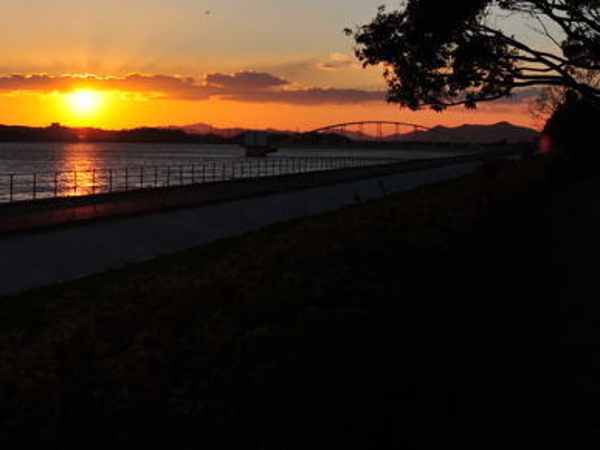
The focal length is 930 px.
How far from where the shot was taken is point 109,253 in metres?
26.3

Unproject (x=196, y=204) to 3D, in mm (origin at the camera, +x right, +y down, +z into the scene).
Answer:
(-4383, -932, 39548)

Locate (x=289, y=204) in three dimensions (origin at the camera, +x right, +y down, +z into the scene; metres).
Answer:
(-0.52, -1.04, 44.26)

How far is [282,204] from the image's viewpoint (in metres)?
43.9

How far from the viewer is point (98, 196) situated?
43151 millimetres

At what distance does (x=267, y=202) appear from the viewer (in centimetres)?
4372

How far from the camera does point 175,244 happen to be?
29.8 m

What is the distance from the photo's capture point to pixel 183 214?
35.3 metres

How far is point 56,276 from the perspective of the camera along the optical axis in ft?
74.8

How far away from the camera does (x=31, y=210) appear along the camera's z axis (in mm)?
34059

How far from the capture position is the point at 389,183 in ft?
221
